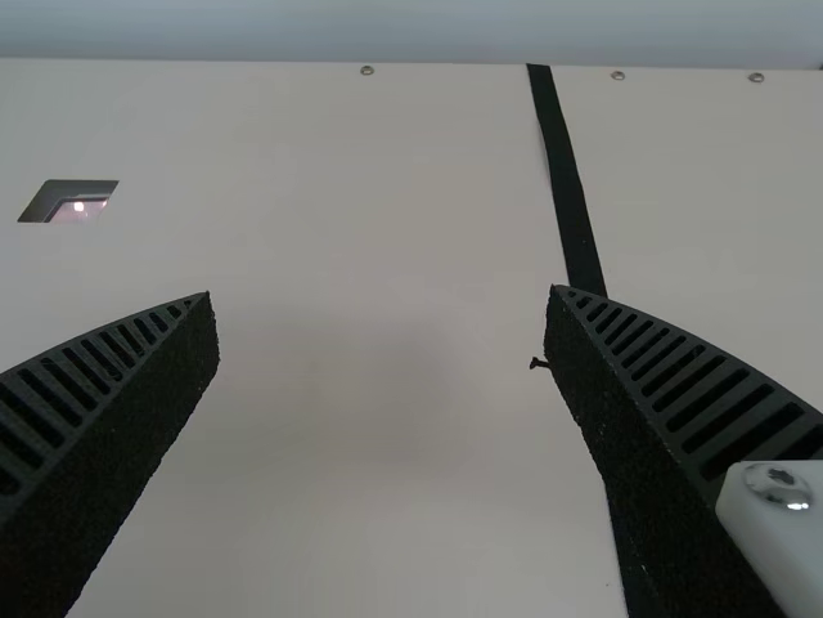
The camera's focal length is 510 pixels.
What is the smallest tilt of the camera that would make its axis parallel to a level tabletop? 53°
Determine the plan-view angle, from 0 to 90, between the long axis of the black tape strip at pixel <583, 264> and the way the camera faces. 3°
